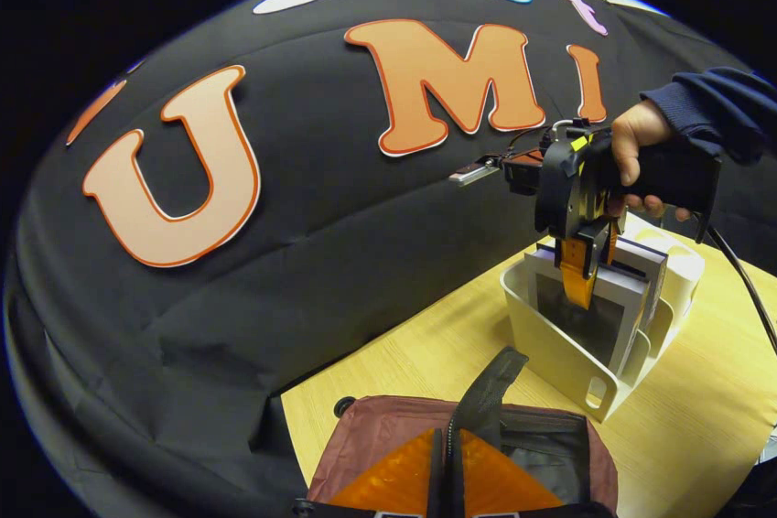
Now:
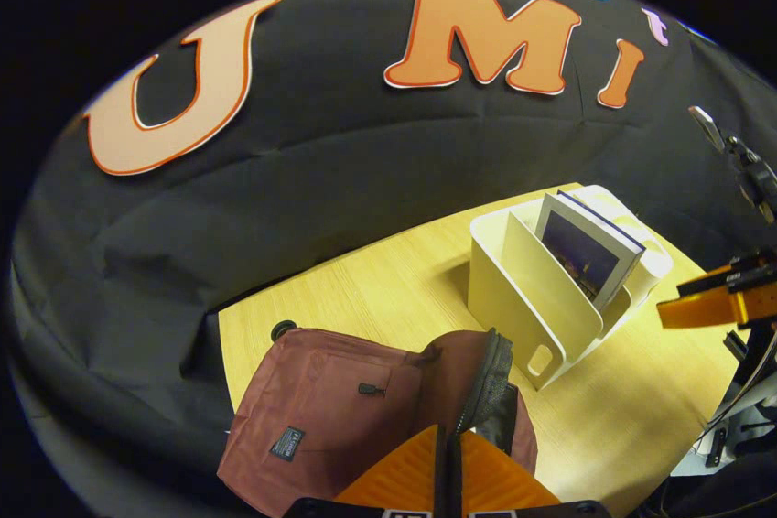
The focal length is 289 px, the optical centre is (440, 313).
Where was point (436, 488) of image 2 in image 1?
on the gripper
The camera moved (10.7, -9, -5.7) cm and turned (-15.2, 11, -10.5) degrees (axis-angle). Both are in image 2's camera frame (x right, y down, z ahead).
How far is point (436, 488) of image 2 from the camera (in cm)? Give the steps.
Same point in image 1: it moves with the camera, so can't triangulate
Estimated depth ≈ 8.2 cm
